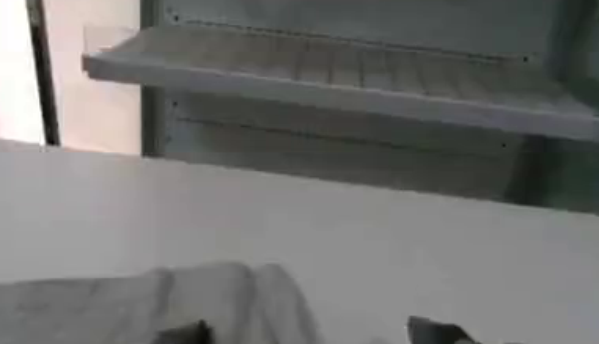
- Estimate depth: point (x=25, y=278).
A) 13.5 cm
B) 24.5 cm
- B
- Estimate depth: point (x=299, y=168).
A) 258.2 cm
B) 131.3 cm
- B
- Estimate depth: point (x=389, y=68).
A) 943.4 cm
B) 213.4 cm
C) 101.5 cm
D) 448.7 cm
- C
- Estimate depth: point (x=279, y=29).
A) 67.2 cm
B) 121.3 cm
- B
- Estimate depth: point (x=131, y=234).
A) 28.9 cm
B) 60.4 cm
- A
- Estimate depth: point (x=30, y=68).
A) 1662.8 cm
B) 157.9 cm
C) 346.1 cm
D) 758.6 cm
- B
